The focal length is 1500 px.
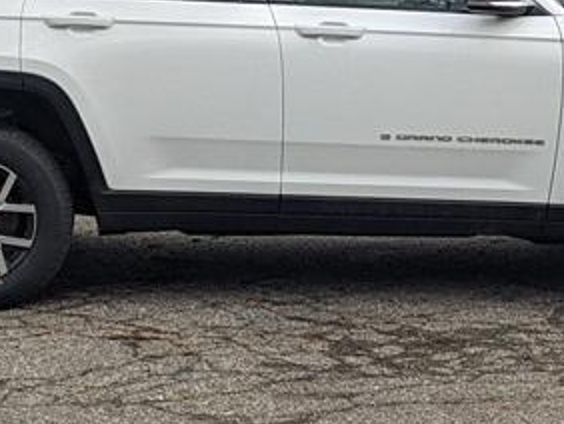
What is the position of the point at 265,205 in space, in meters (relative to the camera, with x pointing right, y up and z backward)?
(-0.07, 0.03, -6.13)

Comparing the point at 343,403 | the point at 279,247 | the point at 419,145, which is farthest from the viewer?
the point at 279,247

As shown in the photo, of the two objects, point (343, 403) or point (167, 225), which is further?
point (167, 225)

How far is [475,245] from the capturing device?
7.47m

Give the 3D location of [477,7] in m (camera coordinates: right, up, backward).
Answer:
(0.78, 0.82, -5.99)

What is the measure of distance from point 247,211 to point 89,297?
85cm

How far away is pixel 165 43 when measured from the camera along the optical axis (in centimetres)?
601

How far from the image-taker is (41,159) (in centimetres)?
608

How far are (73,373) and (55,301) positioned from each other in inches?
40.0

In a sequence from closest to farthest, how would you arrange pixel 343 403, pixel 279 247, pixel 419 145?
pixel 343 403 → pixel 419 145 → pixel 279 247

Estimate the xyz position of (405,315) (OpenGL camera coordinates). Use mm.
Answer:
(505, -421, -6196)

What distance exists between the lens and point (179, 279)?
22.4ft

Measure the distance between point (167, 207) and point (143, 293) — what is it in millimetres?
576

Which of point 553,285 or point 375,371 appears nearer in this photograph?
point 375,371

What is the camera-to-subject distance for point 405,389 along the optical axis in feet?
17.3

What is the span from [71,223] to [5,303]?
43 cm

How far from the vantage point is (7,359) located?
562 centimetres

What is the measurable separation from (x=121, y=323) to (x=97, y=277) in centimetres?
82

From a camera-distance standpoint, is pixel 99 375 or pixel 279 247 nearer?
pixel 99 375

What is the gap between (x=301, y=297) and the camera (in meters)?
6.50

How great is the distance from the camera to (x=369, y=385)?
17.4ft

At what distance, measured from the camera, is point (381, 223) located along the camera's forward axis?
6.13 meters

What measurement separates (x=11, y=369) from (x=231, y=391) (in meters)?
0.85
